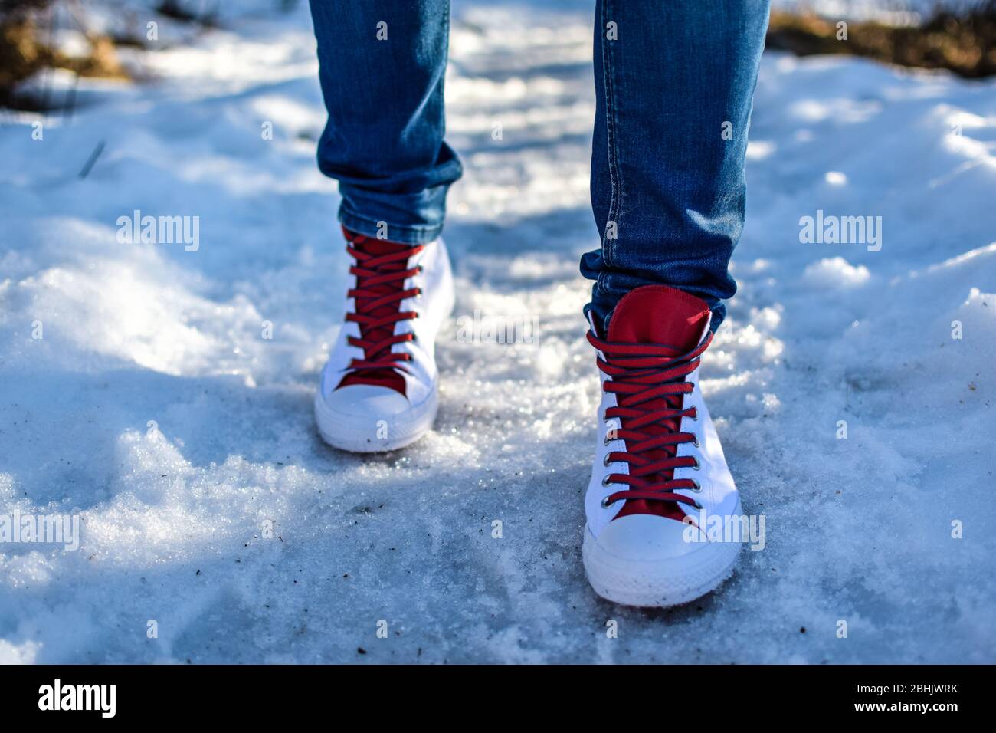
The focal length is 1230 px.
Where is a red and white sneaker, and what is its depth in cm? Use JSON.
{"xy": [656, 458], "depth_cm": 82.6}
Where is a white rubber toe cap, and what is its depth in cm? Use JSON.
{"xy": [656, 560], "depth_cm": 77.8}
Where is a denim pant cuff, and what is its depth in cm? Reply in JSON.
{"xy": [391, 228], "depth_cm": 96.2}
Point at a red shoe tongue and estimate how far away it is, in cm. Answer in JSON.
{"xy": [658, 329], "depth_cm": 82.2}
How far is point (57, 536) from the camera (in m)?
0.823
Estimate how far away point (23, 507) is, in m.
0.842
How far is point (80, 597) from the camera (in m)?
0.787
